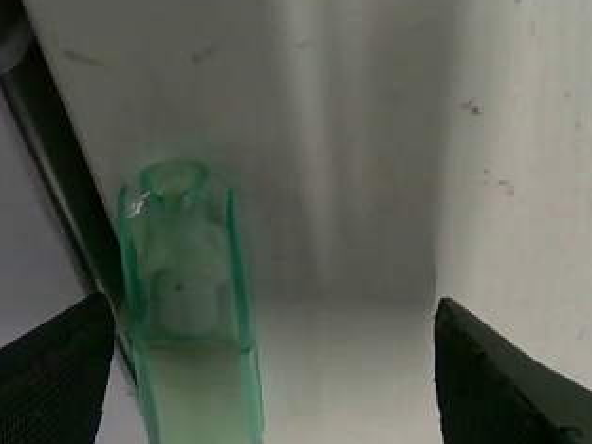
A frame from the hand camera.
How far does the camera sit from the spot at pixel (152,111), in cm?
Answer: 12.4
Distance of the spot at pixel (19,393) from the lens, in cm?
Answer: 10.1
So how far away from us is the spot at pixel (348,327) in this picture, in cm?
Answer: 15.9
